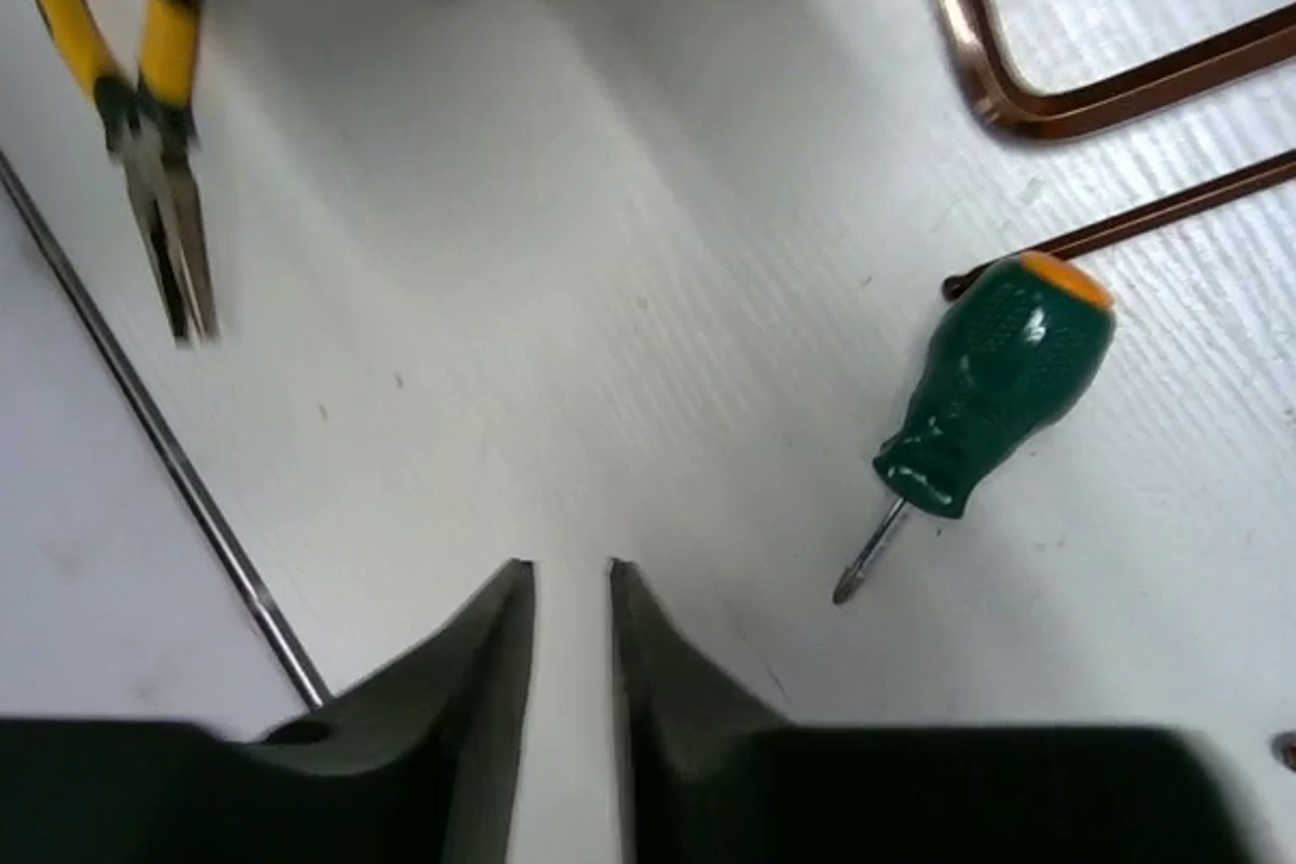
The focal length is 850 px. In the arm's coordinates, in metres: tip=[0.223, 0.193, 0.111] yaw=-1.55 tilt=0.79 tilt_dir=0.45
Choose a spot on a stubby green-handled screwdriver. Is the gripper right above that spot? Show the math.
Stubby green-handled screwdriver: at (995, 401)
Where the gripper would land: (720, 487)
Gap right in the image ≈ 0.069 m
Gap up in the image ≈ 0.030 m
Image right, in the arm's axes = (cos(yaw), sin(yaw)) = (cos(-1.55), sin(-1.55)) = (0.021, -1.000)
Image up, in the arm's axes = (-sin(yaw), cos(yaw)) = (1.000, 0.021)
Move = gap right × image right + gap up × image up = 0.069 × (0.021, -1.000) + 0.030 × (1.000, 0.021) = (0.031, -0.068) m
New position = tip + move = (0.223, 0.193) + (0.031, -0.068) = (0.254, 0.125) m
Length of the move = √(0.031² + (-0.068)²) = 0.075 m
Lined up (within 0.02 m)? 0.075 ≥ 0.02, so no
